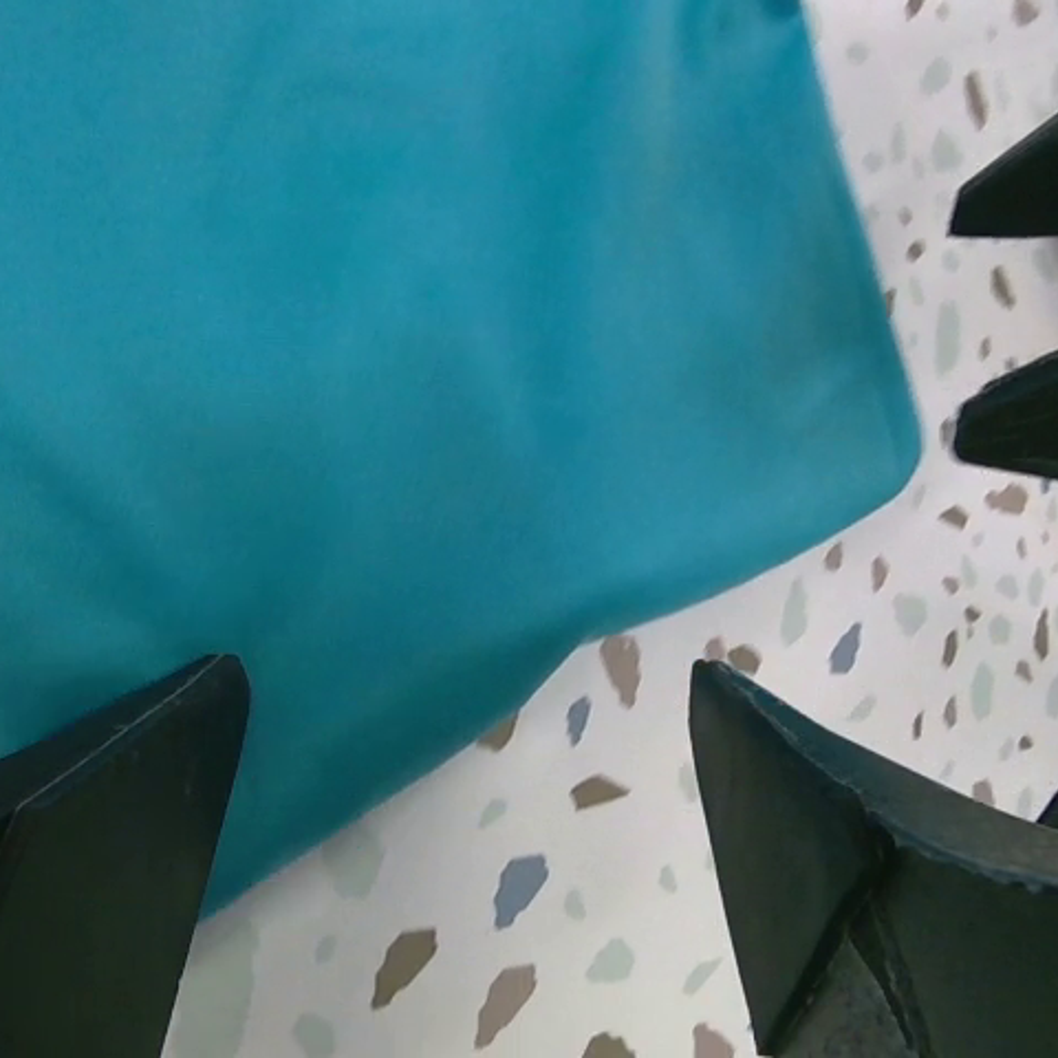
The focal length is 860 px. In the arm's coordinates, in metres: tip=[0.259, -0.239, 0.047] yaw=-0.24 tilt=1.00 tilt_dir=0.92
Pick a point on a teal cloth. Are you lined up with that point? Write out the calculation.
Teal cloth: at (382, 351)
Spot straight below the gripper: (400, 664)
Error right in the image ≈ -0.005 m
Error up in the image ≈ 0.062 m
Image right, in the arm's axes = (cos(yaw), sin(yaw)) = (cos(-0.24), sin(-0.24)) = (0.971, -0.238)
Image up, in the arm's axes = (-sin(yaw), cos(yaw)) = (0.238, 0.971)
Move = error right × image right + error up × image up = -0.005 × (0.971, -0.238) + 0.062 × (0.238, 0.971) = (0.010, 0.061) m
Target = tip + move = (0.259, -0.239) + (0.010, 0.061) = (0.269, -0.178) m
Length of the move = √(0.010² + 0.061²) = 0.062 m
Lined up (within 0.02 m)? 0.062 ≥ 0.02, so no
